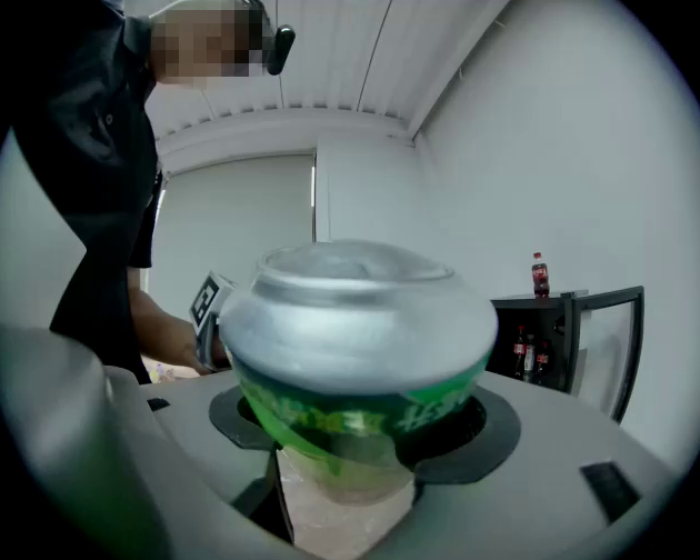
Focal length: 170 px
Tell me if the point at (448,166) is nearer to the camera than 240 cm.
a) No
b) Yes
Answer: b) Yes
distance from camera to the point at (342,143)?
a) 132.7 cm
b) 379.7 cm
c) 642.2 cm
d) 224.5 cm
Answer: a) 132.7 cm
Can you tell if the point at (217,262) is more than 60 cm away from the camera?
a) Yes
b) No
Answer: a) Yes
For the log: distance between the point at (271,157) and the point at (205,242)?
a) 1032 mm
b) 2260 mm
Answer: a) 1032 mm
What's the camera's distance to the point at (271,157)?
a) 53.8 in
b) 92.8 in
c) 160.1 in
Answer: a) 53.8 in
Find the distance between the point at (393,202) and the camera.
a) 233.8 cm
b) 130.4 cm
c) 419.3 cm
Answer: b) 130.4 cm
